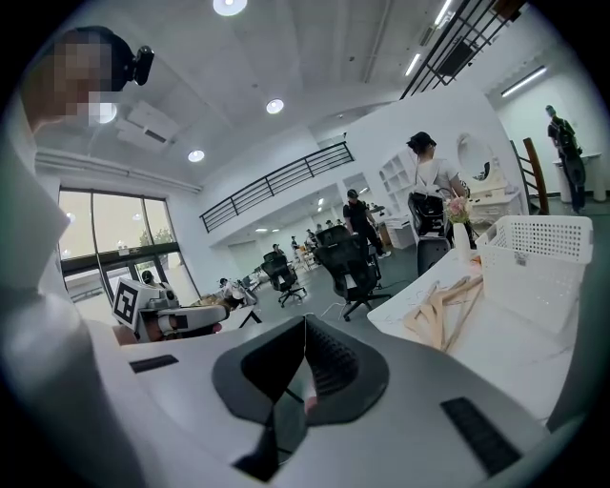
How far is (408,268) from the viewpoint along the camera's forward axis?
207.3 cm

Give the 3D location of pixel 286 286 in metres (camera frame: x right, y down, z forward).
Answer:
(-0.391, 0.802, 2.794)

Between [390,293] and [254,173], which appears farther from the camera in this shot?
[254,173]

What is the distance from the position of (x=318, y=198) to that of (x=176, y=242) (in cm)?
498.7

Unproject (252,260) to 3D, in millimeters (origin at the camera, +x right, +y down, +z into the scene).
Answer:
(-2047, 554, 5267)

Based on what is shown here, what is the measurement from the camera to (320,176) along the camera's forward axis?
14.696 feet

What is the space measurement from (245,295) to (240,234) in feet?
7.923

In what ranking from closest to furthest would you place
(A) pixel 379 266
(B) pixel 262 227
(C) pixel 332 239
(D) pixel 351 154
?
(C) pixel 332 239, (A) pixel 379 266, (D) pixel 351 154, (B) pixel 262 227

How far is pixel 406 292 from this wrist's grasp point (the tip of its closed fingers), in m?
0.707

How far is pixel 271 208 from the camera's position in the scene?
4688 millimetres

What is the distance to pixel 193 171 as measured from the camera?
4042 millimetres

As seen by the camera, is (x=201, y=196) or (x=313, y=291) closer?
(x=313, y=291)

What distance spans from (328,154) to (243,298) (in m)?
5.299

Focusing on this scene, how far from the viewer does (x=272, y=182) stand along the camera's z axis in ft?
15.090

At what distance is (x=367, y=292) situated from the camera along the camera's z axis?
1.404 metres

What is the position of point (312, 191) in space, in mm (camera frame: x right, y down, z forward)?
(197, -1797, 4535)

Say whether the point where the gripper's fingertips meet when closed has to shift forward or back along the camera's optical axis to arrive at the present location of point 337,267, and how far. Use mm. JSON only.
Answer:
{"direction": "forward", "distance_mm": 1355}

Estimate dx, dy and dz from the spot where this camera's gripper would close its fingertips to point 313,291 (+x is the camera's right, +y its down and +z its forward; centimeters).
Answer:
(15.6, 91.2, 290.0)

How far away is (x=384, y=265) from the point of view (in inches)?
102.09

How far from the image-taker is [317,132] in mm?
4413

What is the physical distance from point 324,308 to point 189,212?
5.465 metres

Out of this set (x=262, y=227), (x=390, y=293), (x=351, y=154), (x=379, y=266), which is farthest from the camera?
(x=262, y=227)

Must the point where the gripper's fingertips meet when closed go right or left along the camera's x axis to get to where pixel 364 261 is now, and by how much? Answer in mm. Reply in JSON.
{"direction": "right", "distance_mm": 599}

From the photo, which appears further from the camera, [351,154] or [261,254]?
[261,254]

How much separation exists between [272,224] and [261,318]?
3.538 meters

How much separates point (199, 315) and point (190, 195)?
6.377m

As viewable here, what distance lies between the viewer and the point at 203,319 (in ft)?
0.557
